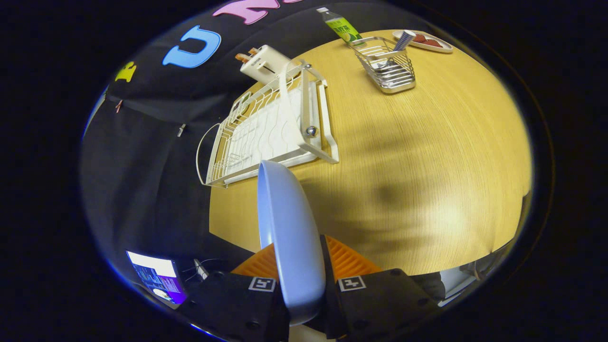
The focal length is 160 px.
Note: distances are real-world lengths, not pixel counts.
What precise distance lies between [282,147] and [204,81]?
2.479 feet

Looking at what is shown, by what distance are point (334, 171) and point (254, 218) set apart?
23.5cm

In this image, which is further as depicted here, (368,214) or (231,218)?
(231,218)

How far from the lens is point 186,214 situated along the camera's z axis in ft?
2.358

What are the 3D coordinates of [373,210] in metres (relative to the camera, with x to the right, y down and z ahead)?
(0.090, 0.053, 0.198)

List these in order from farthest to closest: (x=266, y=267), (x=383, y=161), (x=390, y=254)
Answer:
(x=383, y=161)
(x=390, y=254)
(x=266, y=267)

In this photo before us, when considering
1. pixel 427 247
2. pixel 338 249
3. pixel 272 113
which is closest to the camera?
pixel 338 249

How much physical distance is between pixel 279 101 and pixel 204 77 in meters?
0.602

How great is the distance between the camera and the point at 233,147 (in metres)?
0.478

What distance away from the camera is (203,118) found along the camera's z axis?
2.664ft

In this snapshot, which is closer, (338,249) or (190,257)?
(338,249)

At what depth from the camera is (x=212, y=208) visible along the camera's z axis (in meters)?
0.564

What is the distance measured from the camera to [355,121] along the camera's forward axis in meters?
0.247

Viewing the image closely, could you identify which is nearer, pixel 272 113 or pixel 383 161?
pixel 383 161

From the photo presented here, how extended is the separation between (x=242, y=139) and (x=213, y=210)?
0.359 metres

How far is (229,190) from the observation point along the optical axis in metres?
0.467

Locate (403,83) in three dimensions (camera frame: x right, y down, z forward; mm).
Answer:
(158, -179, 175)

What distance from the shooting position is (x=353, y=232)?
208 millimetres

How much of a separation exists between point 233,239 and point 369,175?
1.420 feet

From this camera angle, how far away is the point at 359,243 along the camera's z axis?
0.648 feet

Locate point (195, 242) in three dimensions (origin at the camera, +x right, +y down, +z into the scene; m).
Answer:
(-0.717, 0.477, 0.713)

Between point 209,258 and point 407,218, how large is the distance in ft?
3.699

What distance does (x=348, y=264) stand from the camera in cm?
8.5
